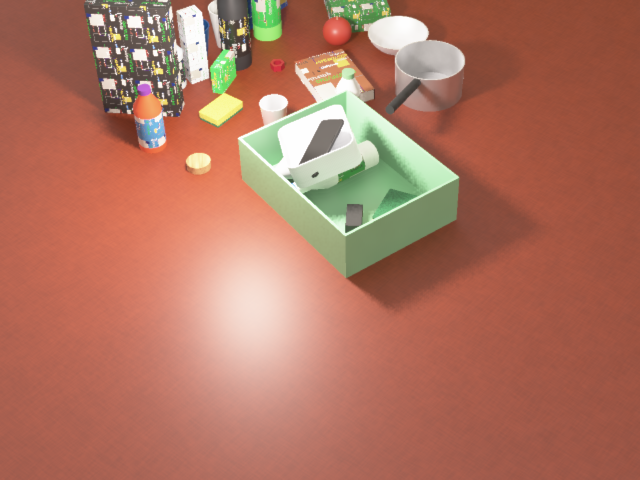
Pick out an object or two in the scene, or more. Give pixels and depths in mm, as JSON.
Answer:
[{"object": "pot", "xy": [427, 66], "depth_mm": 2896}]

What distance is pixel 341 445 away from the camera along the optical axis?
6.805ft

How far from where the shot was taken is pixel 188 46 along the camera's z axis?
282.7 centimetres

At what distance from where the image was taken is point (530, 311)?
230.1 cm

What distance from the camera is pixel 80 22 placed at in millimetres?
3129

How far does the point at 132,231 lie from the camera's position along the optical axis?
2508mm

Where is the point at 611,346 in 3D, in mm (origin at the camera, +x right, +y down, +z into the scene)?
(566, 207, 2227)

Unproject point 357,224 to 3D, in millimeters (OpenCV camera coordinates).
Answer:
(81, -33, 2465)

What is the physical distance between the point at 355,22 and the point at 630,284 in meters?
1.099

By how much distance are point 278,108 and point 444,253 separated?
0.580m

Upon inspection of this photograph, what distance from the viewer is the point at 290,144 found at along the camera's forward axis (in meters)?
2.599

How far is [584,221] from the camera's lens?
2.490m

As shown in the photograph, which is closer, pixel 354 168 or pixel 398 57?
pixel 354 168

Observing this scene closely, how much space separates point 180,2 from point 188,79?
0.379 metres

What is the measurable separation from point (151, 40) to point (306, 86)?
427 mm

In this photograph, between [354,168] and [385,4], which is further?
[385,4]

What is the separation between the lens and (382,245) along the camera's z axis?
94.33 inches

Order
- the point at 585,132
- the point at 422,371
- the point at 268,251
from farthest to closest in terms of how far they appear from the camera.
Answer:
the point at 585,132 > the point at 268,251 > the point at 422,371
